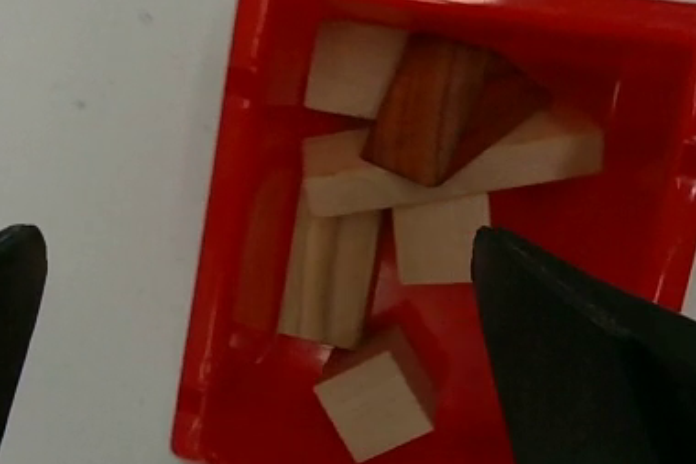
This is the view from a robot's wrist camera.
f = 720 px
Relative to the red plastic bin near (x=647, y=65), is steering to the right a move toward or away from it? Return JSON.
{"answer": "toward"}
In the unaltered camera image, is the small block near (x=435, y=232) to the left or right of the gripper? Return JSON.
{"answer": "right"}
